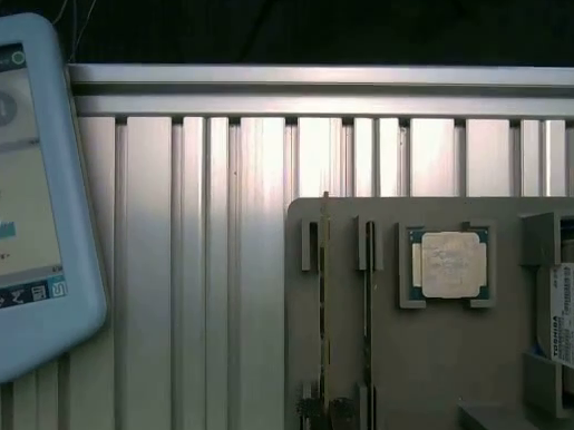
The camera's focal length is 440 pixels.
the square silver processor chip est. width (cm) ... 4.8
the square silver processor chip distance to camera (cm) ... 28.7
